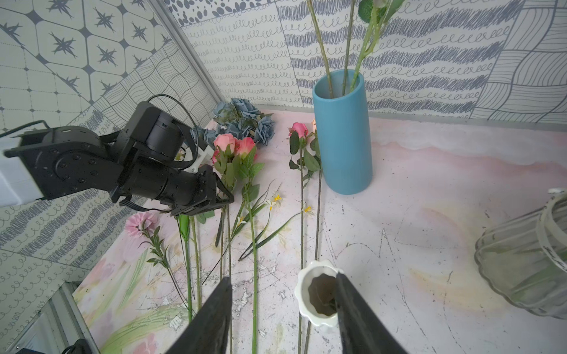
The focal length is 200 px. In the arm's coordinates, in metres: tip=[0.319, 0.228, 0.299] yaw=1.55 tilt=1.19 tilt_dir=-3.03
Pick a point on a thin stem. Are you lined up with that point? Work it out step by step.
Thin stem: pixel (311, 11)
Where the gripper would land if lowered straight down: (319, 316)
Gap right in the picture ≈ 0.049 m, ignoring height (the point only appears left of the landing spot because of the viewpoint)
Gap up in the picture ≈ 0.305 m
Picture right, in the arm's axes = (cos(yaw), sin(yaw)) = (cos(1.55), sin(1.55)) = (0.021, 1.000)
Picture up, in the arm's axes = (-sin(yaw), cos(yaw)) = (-1.000, 0.021)
Move = gap right * picture right + gap up * picture up = 0.049 * (0.021, 1.000) + 0.305 * (-1.000, 0.021) = (-0.304, 0.055) m
New position = tip + move = (0.319, 0.228) + (-0.304, 0.055) = (0.015, 0.283) m
Length of the move = sqrt((-0.304)^2 + 0.055^2) = 0.309 m
Lined up (within 0.02 m)? 0.309 >= 0.02, so no
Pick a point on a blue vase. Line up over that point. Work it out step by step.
Blue vase: pixel (341, 113)
Where the gripper would land if lowered straight down: (319, 316)
Gap right in the picture ≈ 0.061 m
Gap up in the picture ≈ 0.212 m
Picture right, in the arm's axes = (cos(yaw), sin(yaw)) = (cos(1.55), sin(1.55)) = (0.021, 1.000)
Picture up, in the arm's axes = (-sin(yaw), cos(yaw)) = (-1.000, 0.021)
Move = gap right * picture right + gap up * picture up = 0.061 * (0.021, 1.000) + 0.212 * (-1.000, 0.021) = (-0.211, 0.065) m
New position = tip + move = (0.319, 0.228) + (-0.211, 0.065) = (0.108, 0.293) m
Length of the move = sqrt((-0.211)^2 + 0.065^2) = 0.221 m
Already lined up (within 0.02 m)? 0.221 >= 0.02, so no
